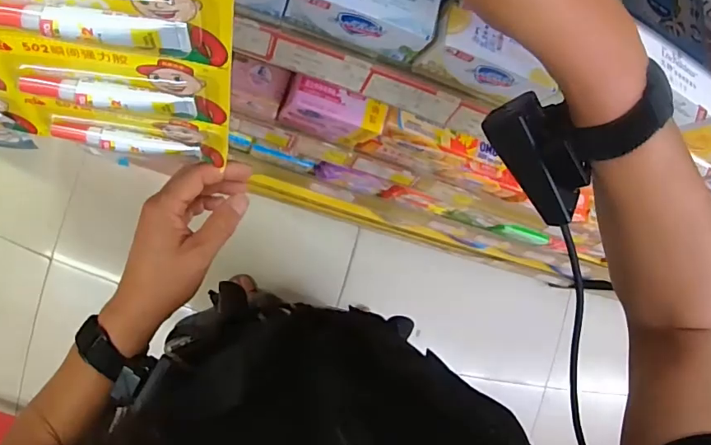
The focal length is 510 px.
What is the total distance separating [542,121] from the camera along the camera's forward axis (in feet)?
0.828

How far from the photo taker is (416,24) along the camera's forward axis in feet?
1.029

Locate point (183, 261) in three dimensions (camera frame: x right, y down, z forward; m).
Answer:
(-0.117, 0.029, 0.333)

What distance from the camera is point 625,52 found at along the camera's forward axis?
203 mm

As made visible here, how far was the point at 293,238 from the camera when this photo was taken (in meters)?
1.242

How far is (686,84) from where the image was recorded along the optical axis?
0.291m

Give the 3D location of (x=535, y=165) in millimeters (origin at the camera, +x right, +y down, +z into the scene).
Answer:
(95, -28, 253)

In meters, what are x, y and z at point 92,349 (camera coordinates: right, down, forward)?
(-0.184, 0.096, 0.319)

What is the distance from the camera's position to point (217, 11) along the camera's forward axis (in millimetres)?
153

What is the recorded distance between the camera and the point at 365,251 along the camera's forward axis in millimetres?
1350

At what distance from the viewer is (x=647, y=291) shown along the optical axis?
0.873ft

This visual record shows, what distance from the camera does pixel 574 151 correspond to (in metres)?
0.239
